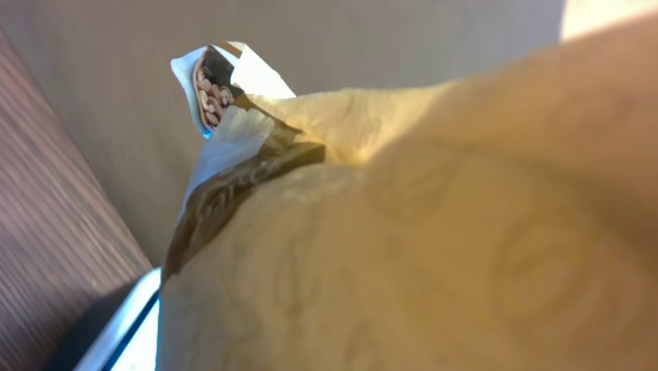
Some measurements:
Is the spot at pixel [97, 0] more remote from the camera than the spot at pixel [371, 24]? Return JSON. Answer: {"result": true}
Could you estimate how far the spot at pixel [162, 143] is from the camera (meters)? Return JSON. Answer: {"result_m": 0.301}
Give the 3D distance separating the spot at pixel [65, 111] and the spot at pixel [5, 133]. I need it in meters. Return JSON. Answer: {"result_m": 0.054}
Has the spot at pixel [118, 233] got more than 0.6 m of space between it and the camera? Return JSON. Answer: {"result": false}
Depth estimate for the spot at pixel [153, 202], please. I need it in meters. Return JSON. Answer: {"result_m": 0.317}
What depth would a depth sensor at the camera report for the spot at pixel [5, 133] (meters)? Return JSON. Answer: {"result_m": 0.258}
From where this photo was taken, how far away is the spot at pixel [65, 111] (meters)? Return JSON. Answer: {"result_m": 0.305}
